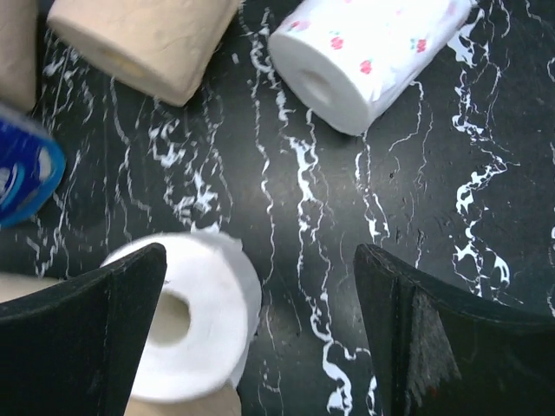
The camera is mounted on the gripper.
Prompt: Which side should I shove the tan paper towel roll near (157, 45) from, left or right, so it slides out of the frame across the more distant side edge?
Options: right | left
Response: left

Prompt: Which border of the image, left or right, is nearer to the white paper towel roll near (186, 364)?
Options: left | right
Response: left

Prompt: To tap the tan paper towel roll near (157, 45) on the edge farthest from the gripper, which edge should the gripper aim for, left or right as seen by the camera?
Options: right | left
Response: left

Prompt: Cropping away the lower part of the picture bit by bit, which of the tan paper towel roll near (157, 45) or the white paper towel roll near (186, 364) is the last to remain?
Options: the white paper towel roll | the tan paper towel roll
Response: the tan paper towel roll

